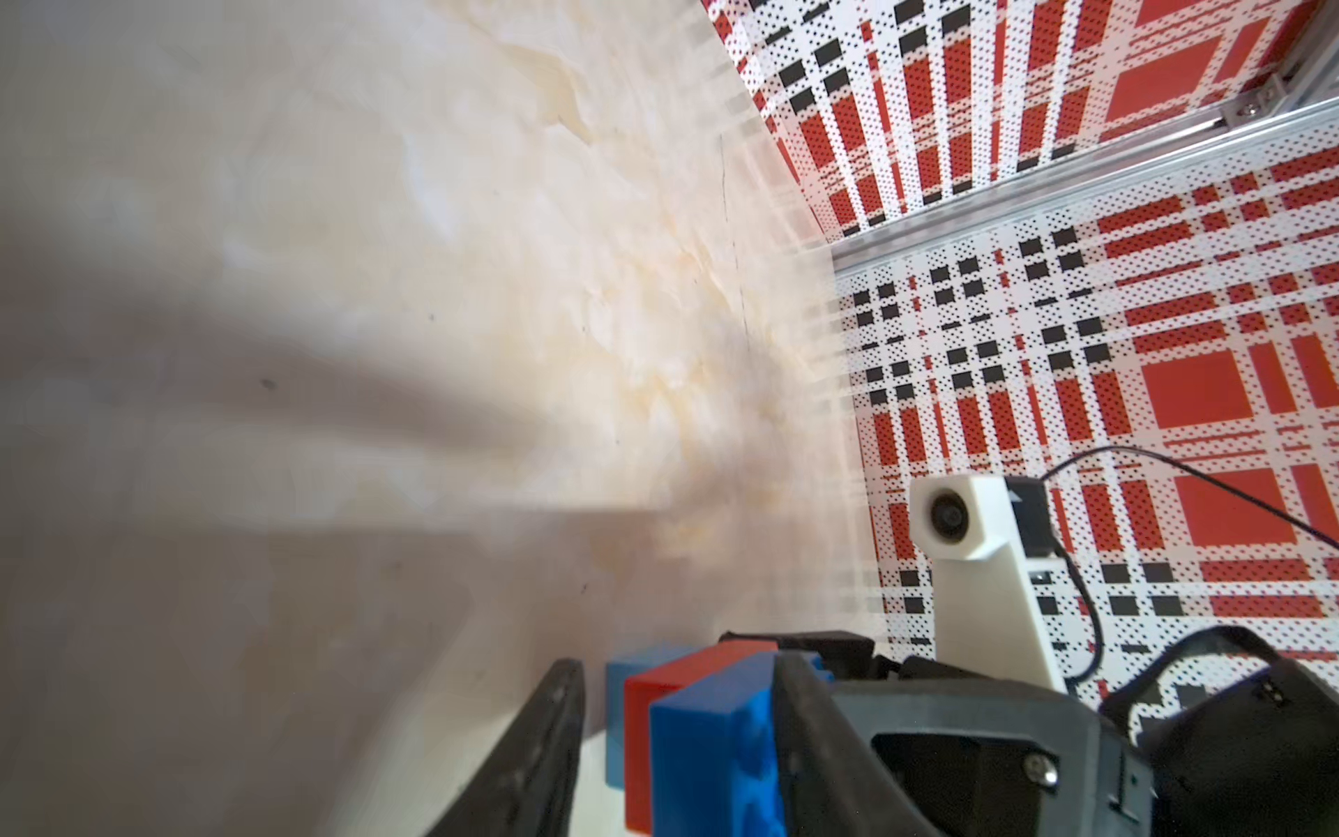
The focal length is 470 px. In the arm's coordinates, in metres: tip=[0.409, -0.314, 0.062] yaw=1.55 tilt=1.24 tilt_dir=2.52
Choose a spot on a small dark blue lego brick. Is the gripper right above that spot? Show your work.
Small dark blue lego brick: at (713, 748)
Where the gripper would land: (516, 673)
Gap right in the image ≈ 0.008 m
Gap up in the image ≈ -0.012 m
Image right, in the arm's axes = (cos(yaw), sin(yaw)) = (cos(1.55), sin(1.55)) = (0.021, 1.000)
Image up, in the arm's axes = (-sin(yaw), cos(yaw)) = (-1.000, 0.021)
Move = gap right × image right + gap up × image up = 0.008 × (0.021, 1.000) + (-0.012) × (-1.000, 0.021) = (0.012, 0.008) m
New position = tip + move = (0.409, -0.314) + (0.012, 0.008) = (0.421, -0.306) m
Length of the move = √(0.012² + 0.008²) = 0.014 m
Lined up (within 0.02 m)? 0.014 < 0.02, so yes
